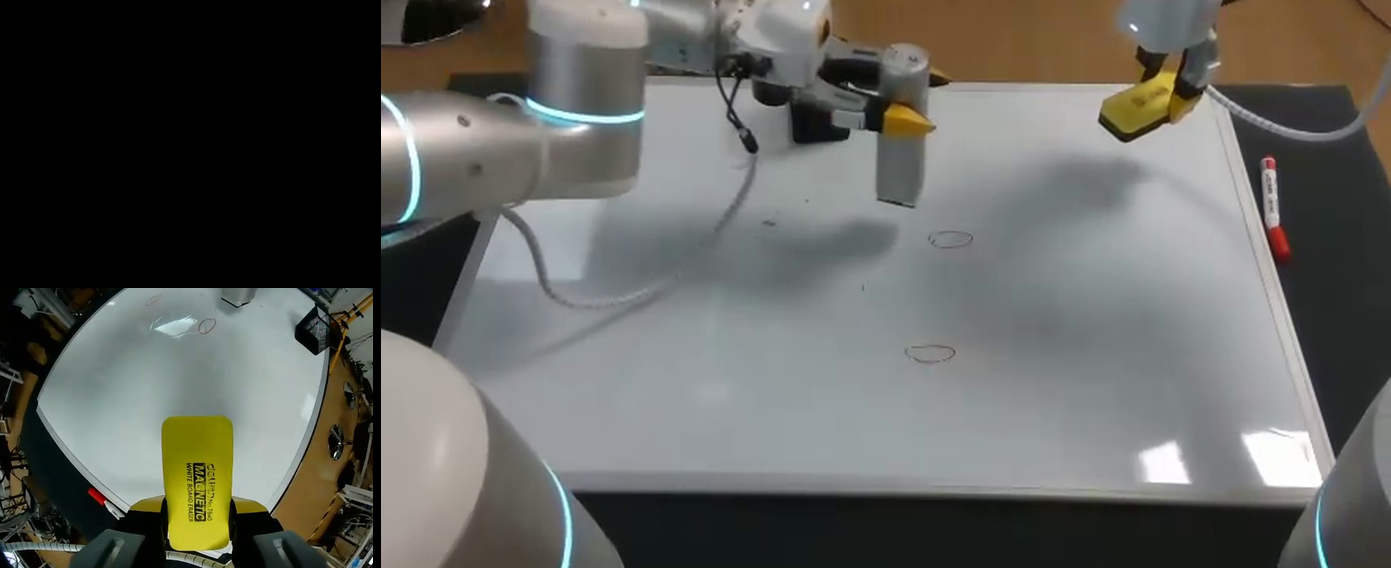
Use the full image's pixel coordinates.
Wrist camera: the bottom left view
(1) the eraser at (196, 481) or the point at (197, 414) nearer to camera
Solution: the eraser at (196, 481)
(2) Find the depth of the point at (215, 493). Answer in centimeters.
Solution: 8.6 cm
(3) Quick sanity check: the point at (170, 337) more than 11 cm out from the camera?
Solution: yes
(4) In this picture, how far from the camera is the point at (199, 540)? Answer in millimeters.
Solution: 82 mm
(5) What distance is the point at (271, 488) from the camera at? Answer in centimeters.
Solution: 19.8 cm
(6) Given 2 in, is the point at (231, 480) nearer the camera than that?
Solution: no
